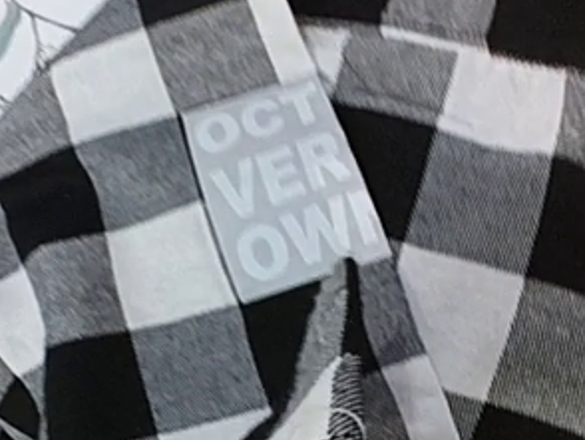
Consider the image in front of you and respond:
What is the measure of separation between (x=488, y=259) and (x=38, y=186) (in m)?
0.153

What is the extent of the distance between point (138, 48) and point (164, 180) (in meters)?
0.050

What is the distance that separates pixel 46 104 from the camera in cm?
23.2

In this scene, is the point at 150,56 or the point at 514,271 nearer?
the point at 514,271

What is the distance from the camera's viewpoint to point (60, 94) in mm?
232

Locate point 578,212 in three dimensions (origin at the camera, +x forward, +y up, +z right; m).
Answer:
(0.199, 0.003, 0.089)

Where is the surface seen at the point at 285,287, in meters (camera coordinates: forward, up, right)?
(0.214, -0.021, -0.002)

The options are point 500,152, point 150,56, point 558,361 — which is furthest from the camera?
point 150,56

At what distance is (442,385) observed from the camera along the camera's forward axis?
19.4cm

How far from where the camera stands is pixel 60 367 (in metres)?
0.207

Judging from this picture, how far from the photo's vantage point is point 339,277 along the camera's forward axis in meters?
0.208

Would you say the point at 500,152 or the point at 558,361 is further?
the point at 500,152

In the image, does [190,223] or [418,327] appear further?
[190,223]

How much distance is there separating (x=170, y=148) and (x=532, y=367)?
0.446 feet

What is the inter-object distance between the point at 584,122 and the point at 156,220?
0.144 metres

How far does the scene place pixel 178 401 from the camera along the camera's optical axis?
21.0cm

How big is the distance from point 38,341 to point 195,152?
0.087 meters

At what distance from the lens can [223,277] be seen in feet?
0.711

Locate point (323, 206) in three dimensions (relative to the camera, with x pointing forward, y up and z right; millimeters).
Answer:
(216, 4, 10)

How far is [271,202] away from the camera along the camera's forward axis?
219 mm

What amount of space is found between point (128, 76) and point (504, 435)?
17.1cm

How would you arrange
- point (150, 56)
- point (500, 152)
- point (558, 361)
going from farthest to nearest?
point (150, 56)
point (500, 152)
point (558, 361)

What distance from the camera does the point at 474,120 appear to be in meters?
0.214
